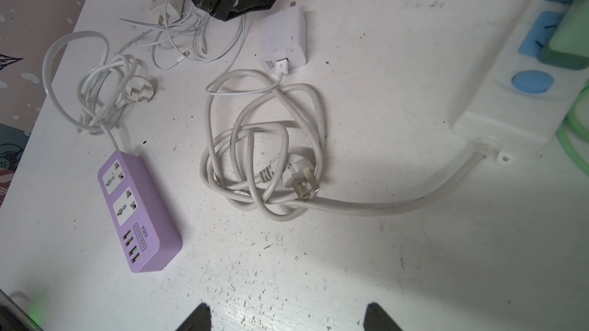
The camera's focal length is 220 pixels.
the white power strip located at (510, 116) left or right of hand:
right
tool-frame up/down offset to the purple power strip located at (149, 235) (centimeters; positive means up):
-6.4
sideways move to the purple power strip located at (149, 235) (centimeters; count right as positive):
-15.3
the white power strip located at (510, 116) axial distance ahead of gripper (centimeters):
9.2
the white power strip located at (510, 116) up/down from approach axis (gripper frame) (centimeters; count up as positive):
6.2
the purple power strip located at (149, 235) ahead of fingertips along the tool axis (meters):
0.134
